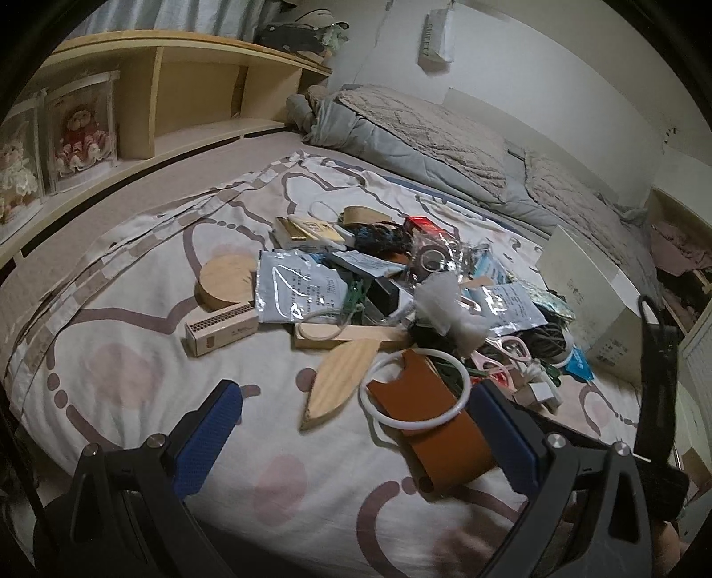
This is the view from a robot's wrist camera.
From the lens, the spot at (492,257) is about 0.38 meters away.
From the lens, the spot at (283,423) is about 0.16 meters away.
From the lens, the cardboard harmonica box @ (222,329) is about 0.18 meters away.
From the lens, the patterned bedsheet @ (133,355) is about 0.15 meters away.
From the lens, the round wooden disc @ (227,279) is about 0.22 meters away.
